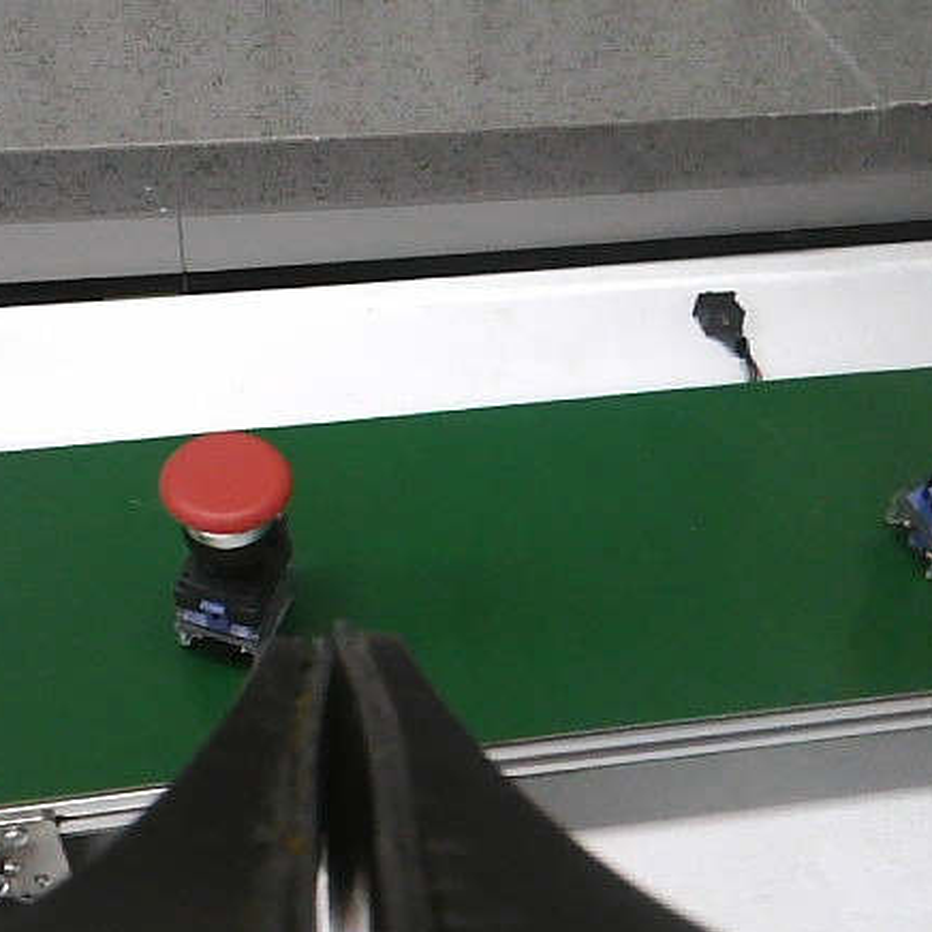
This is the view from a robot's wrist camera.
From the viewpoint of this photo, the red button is 12 in away.
